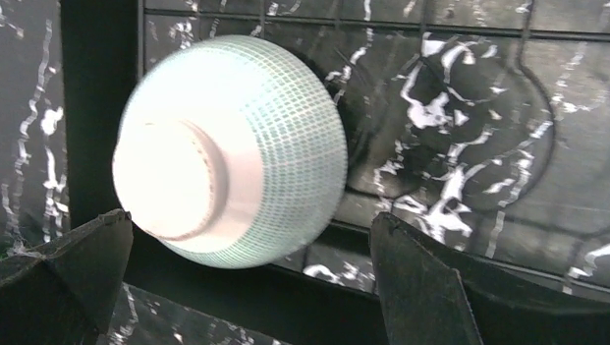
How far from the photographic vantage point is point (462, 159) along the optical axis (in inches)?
7.90

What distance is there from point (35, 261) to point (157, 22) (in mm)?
184

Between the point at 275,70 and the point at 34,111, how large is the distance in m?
0.224

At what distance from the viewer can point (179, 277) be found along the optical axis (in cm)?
21.2

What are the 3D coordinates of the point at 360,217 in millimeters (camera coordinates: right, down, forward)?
(29, 23, 225)

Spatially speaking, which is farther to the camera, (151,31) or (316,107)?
(151,31)

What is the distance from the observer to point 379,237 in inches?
5.49

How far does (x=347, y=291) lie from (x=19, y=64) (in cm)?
27.3

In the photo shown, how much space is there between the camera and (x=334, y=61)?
20.9 cm

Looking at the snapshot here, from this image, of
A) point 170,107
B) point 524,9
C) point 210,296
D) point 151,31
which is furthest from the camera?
point 151,31

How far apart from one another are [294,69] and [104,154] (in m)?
0.112

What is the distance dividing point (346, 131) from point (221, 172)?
0.082m

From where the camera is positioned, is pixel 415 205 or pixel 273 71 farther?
pixel 415 205

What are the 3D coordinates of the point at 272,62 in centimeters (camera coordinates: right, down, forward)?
(-1.3, -4.4, 16.9)

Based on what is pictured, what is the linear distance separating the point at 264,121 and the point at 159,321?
211 millimetres

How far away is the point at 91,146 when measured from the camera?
0.205 metres

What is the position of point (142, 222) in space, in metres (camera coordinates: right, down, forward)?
(-0.065, 0.020, 0.165)

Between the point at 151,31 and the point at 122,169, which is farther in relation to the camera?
the point at 151,31

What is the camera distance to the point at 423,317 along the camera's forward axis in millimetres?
102

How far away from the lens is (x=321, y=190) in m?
0.181

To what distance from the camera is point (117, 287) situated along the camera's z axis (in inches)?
5.25

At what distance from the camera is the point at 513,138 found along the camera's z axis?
0.191 metres

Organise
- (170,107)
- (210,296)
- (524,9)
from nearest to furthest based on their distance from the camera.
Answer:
1. (170,107)
2. (524,9)
3. (210,296)
